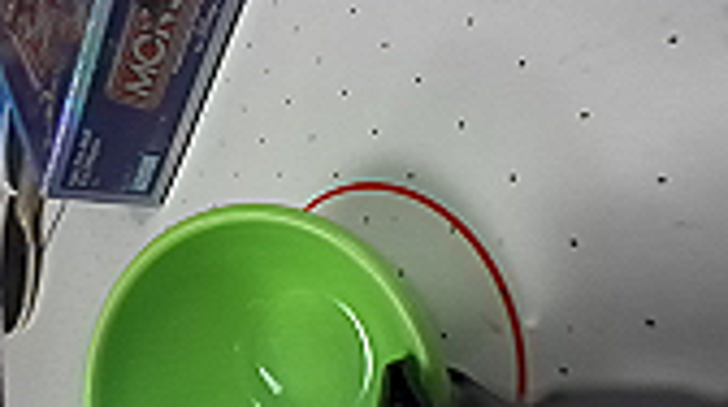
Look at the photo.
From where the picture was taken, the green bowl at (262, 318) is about 17.1 centimetres away.
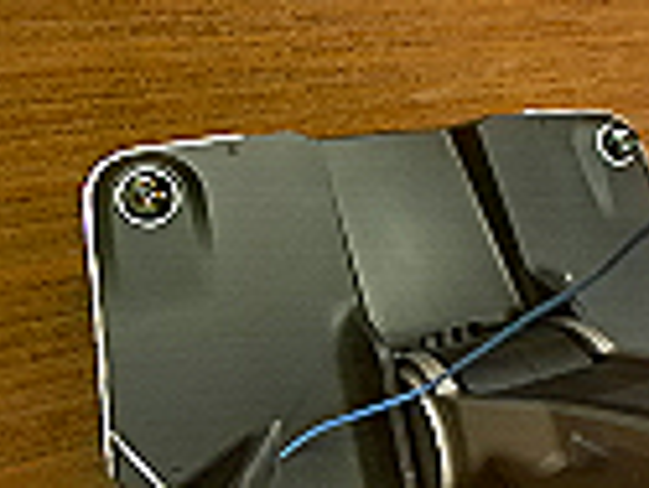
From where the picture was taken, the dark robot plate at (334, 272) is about 44.9 centimetres away.
